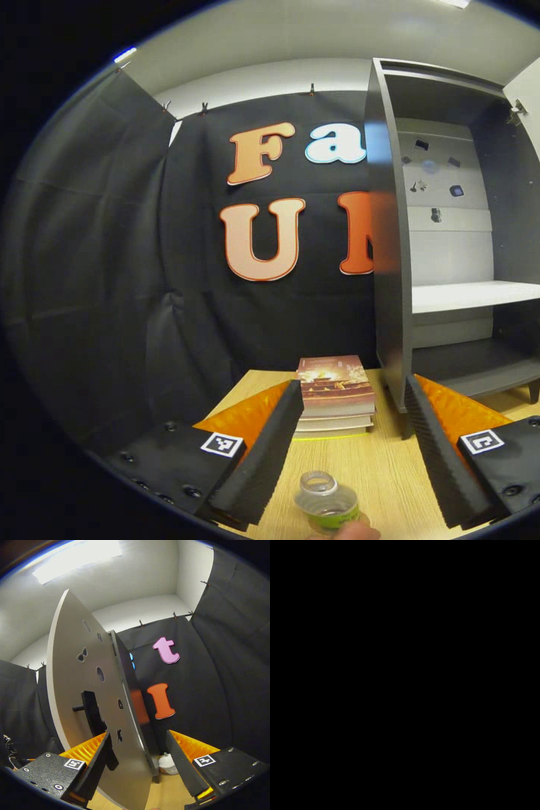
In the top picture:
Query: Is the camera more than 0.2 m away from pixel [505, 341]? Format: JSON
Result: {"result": true}
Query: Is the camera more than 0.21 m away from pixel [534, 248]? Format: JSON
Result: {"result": true}
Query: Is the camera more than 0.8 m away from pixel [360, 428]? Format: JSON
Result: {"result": false}
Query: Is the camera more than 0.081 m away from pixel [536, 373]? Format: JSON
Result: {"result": true}
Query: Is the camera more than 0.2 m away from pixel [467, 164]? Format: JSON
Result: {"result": true}
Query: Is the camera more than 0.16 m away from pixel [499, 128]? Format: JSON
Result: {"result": true}
